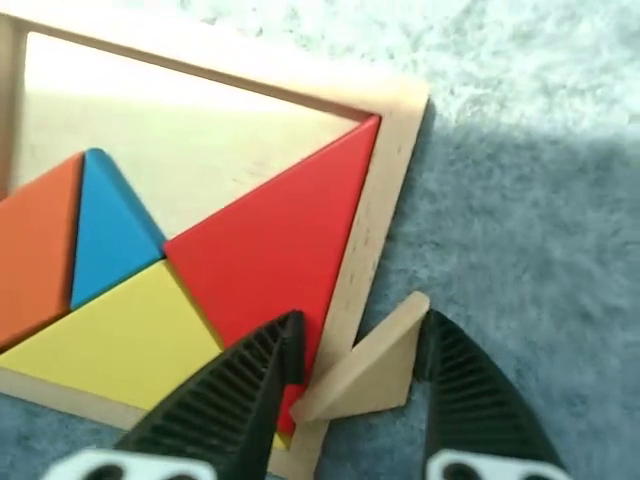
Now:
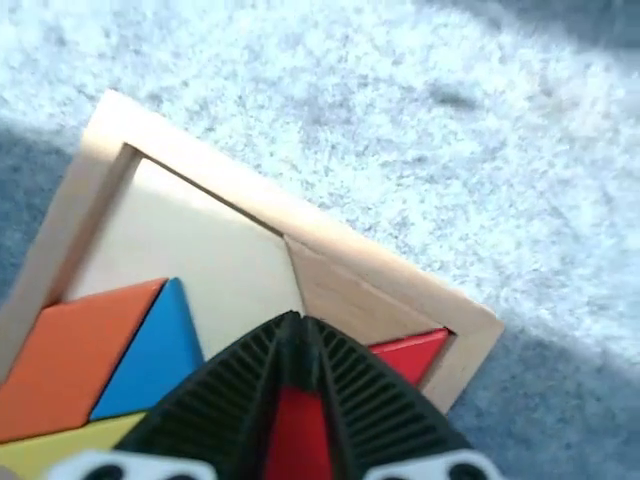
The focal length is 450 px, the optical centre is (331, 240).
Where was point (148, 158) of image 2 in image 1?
[33, 29]
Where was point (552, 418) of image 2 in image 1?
[510, 178]
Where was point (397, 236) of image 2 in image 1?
[292, 29]
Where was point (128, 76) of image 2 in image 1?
out of view
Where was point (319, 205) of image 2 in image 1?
[204, 23]
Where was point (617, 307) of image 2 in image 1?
[543, 31]
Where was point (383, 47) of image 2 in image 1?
out of view
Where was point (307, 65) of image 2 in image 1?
out of view
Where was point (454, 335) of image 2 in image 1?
[379, 118]
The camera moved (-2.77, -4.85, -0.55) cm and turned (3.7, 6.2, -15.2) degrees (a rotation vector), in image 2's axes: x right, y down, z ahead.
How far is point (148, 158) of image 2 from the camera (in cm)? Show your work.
Same point in image 1: (33, 29)
Lens distortion: small
Corrected for the turn = (33, 29) rotated by (-3.7, -6.2, 15.2) degrees = (37, -30)
Parallax in y = -30 − 158 = -188 px
Pixels from centre = -30 − 240 = -270 px
Depth = (focal length × move down − pixels from centre × move ahead) / parallax = (450 × (-4.85) − (-270) × (-0.55)) / (-188) = (-2182.5 − 148.5) / (-188) = -2331 / (-188) = 12.4 cm
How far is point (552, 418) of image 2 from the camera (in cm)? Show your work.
Same point in image 1: (510, 178)
Lens distortion: small
Corrected for the turn = (510, 178) rotated by (-3.7, -6.2, 15.2) degrees = (461, 250)
Parallax in y = 250 − 418 = -168 px
Pixels from centre = 250 − 240 = 10 px
Depth = (focal length × move down − pixels from centre × move ahead) / parallax = (450 × (-4.85) − 10 × (-0.55)) / (-168) = (-2182.5 − (-5.5)) / (-168) = -2177 / (-168) = 13.0 cm
